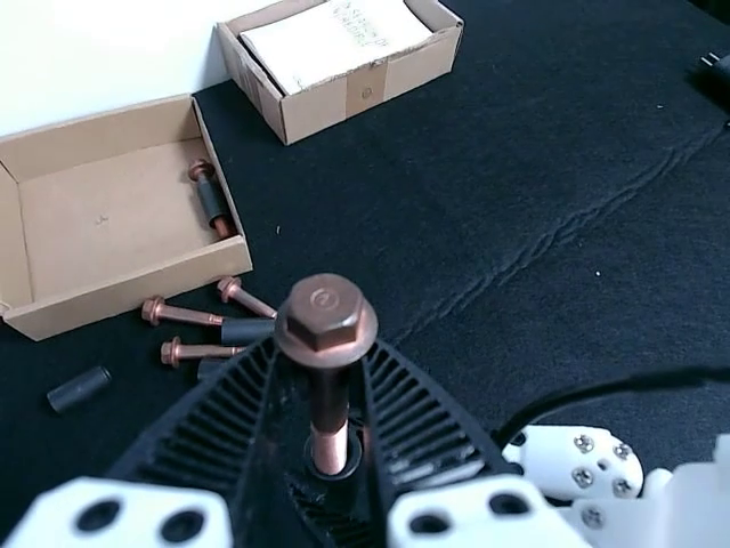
**Question:** Depth of the cardboard box near 114,280 from the viewer? In cm, please. Return JSON.
**Answer:** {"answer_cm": 31.7}

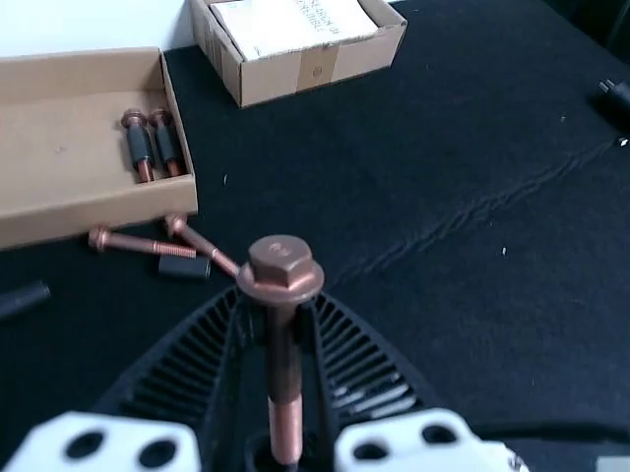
**Question:** Depth of the copper bolt near 282,267 from the viewer? In cm, please. Return JSON.
**Answer:** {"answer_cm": 11.1}

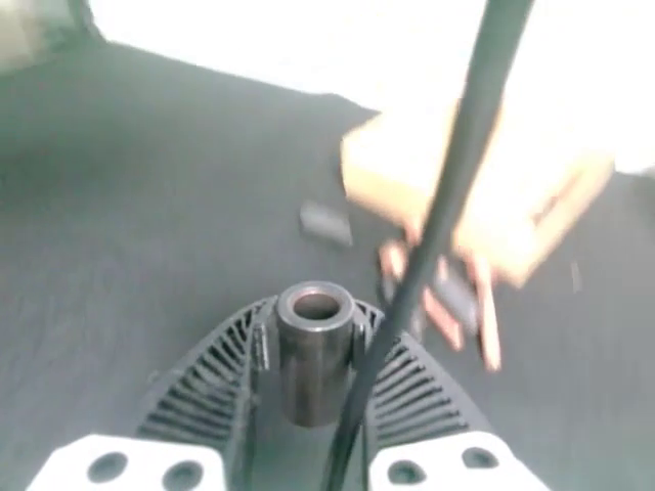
**Question:** Depth of the dark sleeve near 312,384 from the viewer? In cm, please. Return JSON.
**Answer:** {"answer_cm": 12.2}

